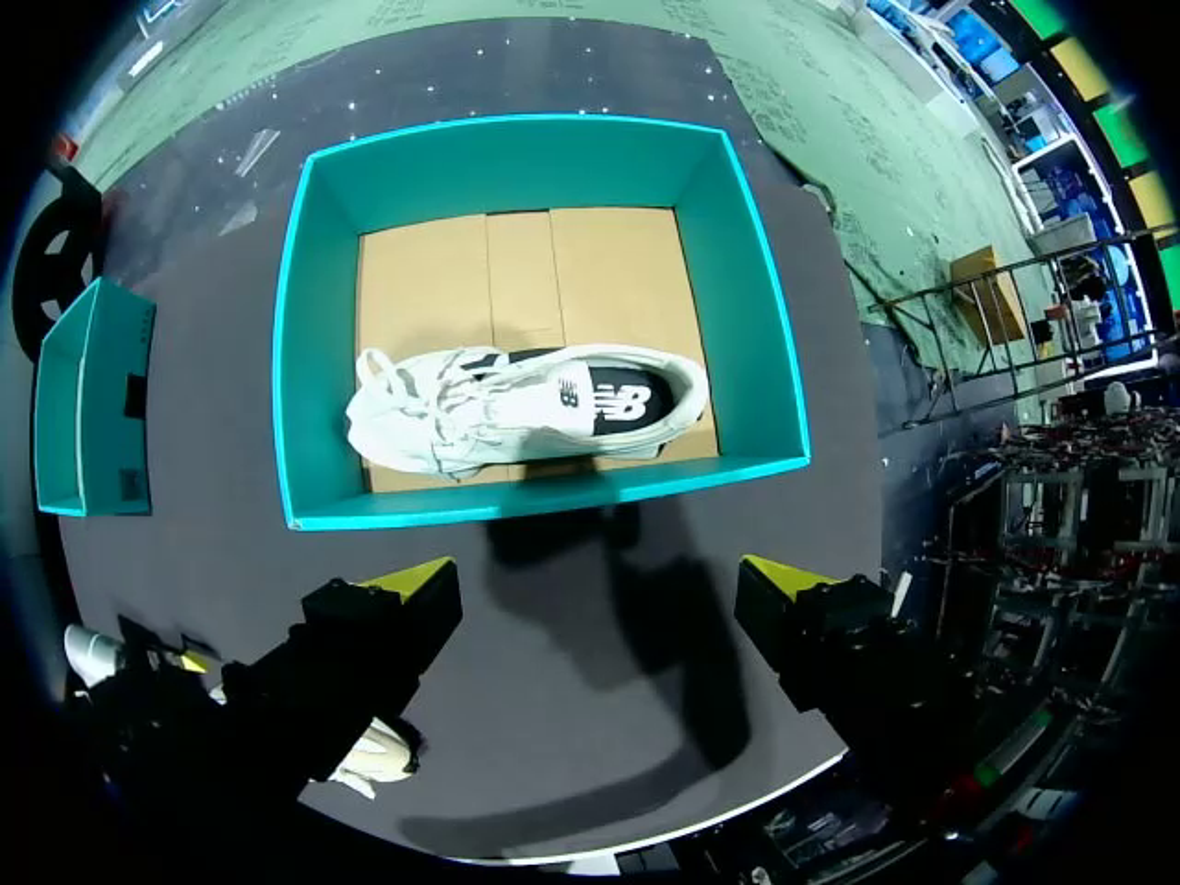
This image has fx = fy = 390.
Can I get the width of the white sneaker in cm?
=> 7.4 centimetres, roughly.
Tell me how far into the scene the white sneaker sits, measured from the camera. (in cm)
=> Roughly 26.2 centimetres from the viewpoint.
